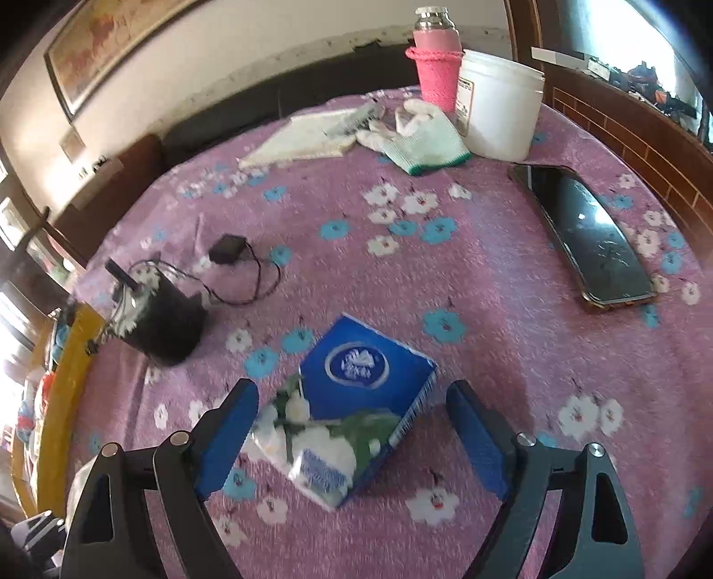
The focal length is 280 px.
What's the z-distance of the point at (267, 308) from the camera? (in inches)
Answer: 7.0 in.
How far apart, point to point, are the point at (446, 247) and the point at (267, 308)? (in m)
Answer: 0.126 m.
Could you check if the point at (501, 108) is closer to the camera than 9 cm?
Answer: No.
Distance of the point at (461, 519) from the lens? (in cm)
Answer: 8.4 cm.
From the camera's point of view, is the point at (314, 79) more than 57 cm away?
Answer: Yes.
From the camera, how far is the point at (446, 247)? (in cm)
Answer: 17.0 cm.
